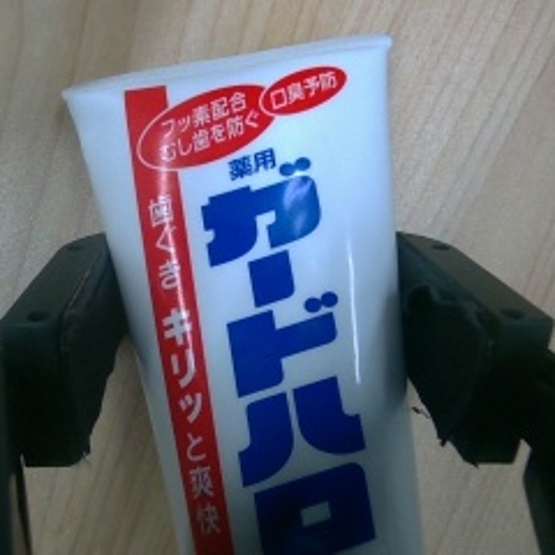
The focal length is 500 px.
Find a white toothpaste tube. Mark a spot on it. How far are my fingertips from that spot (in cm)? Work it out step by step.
Where the fingertips would meet: at (262, 286), depth ≈ 11.2 cm
White toothpaste tube: at (237, 144), depth ≈ 7.6 cm
Ahead = object depth - fingertip depth = 7.6 - 11.2 = -3.6 cm
Right of the fingertips ≈ -0.7 cm
Down from the fingertips ≈ -2.2 cm
Straight-line distance = √(ahead² + right² + down²) = √((-3.6)² + (-0.7)² + (-2.2)²) = 4.3 cm
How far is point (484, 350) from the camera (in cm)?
6.7
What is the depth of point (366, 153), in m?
0.08
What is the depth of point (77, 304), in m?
0.07
